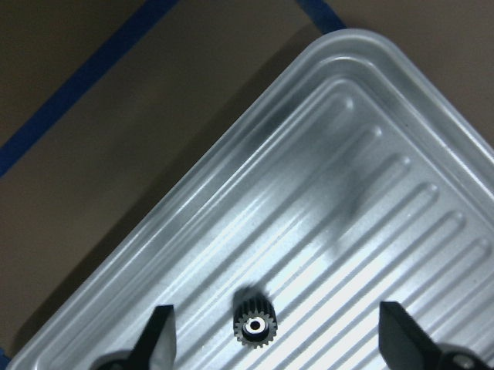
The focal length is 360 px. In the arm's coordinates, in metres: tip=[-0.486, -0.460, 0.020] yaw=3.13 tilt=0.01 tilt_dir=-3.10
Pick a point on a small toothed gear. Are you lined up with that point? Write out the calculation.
Small toothed gear: pixel (255, 319)
Going straight down, the gripper lands at: (271, 295)
Error right in the image ≈ -0.009 m
Error up in the image ≈ -0.010 m
Image right, in the arm's axes = (cos(yaw), sin(yaw)) = (cos(3.13), sin(3.13)) = (-1.000, 0.012)
Image up, in the arm's axes = (-sin(yaw), cos(yaw)) = (-0.012, -1.000)
Move = error right · image right + error up · image up = -0.009 · (-1.000, 0.012) + (-0.010) · (-0.012, -1.000) = (0.009, 0.010) m
Target = tip + move = (-0.486, -0.460) + (0.009, 0.010) = (-0.477, -0.450) m
Distance to move = √(0.009² + 0.010²) = 0.013 m
Lined up (within 0.02 m)? 0.013 < 0.02, so yes
